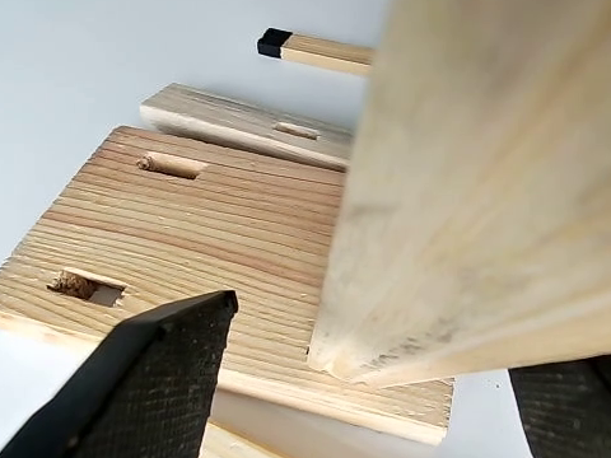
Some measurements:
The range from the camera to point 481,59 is 5 centimetres.
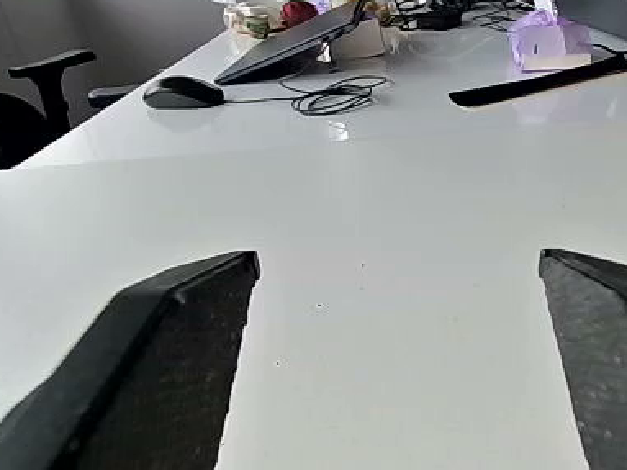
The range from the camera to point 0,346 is 32 centimetres.
